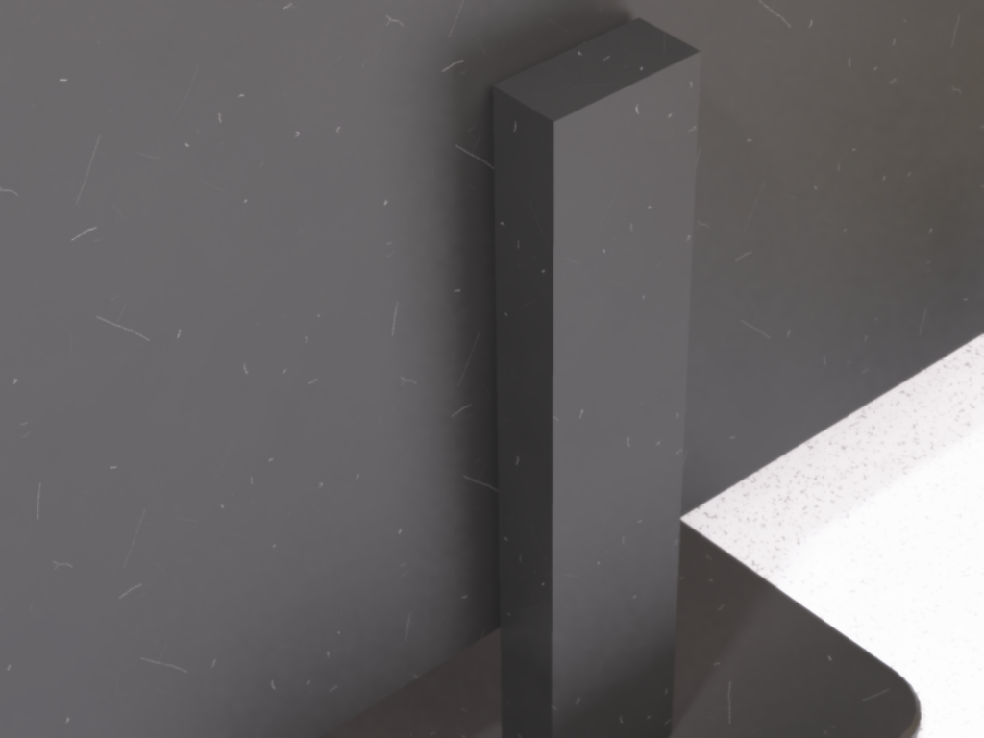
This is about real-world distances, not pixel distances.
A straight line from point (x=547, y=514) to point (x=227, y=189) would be 6.8 in long.
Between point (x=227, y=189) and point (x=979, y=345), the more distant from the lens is point (x=979, y=345).
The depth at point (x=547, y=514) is 31.1 in.
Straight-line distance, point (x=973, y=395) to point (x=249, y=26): 19.3 in.
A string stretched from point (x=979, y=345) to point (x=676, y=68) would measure 15.5 in.
